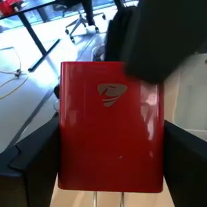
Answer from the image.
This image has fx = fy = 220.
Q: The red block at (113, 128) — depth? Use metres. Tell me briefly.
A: 0.092 m, roughly.
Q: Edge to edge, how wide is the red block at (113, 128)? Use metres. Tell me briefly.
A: 0.044 m
